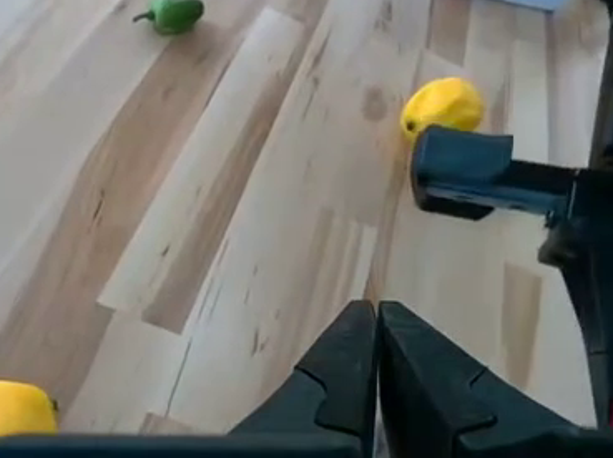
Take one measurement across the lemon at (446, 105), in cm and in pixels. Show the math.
Real size ≈ 5.6 cm
Opposite edges: (402, 113), (481, 100)
Size in pixels = √((481 − 402)² + (113 − 100)²) = 80 px
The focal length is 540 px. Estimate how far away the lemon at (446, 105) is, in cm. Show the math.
Distance from the camera = focal length × real size ÷ size in pixels = 540 × 5.6 ÷ 80 = 37.8 cm
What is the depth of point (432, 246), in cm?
35.7
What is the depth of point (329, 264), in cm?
32.1
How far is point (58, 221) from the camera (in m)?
0.28
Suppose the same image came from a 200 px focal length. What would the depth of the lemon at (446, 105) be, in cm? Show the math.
Distance from the camera = focal length × real size ÷ size in pixels = 200 × 5.6 ÷ 80 = 14.0 cm
